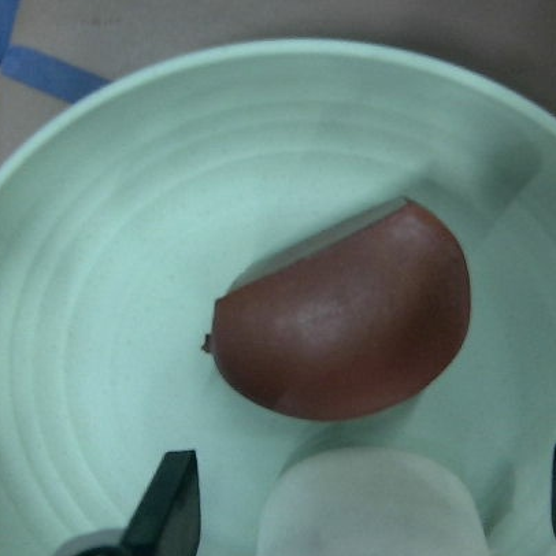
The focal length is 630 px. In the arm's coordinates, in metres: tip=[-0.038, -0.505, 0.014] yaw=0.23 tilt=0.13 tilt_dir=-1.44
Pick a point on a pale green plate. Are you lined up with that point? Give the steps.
Pale green plate: at (89, 262)
Where the gripper would land: (372, 471)
Gap right in the picture ≈ -0.072 m
Gap up in the picture ≈ 0.051 m
Picture right, in the arm's axes = (cos(yaw), sin(yaw)) = (cos(0.23), sin(0.23)) = (0.974, 0.228)
Picture up, in the arm's axes = (-sin(yaw), cos(yaw)) = (-0.228, 0.974)
Move = gap right × picture right + gap up × picture up = -0.072 × (0.974, 0.228) + 0.051 × (-0.228, 0.974) = (-0.082, 0.033) m
New position = tip + move = (-0.038, -0.505) + (-0.082, 0.033) = (-0.120, -0.472) m
Distance to move = √((-0.082)² + 0.033²) = 0.088 m
Lined up (within 0.02 m)? 0.088 ≥ 0.02, so no
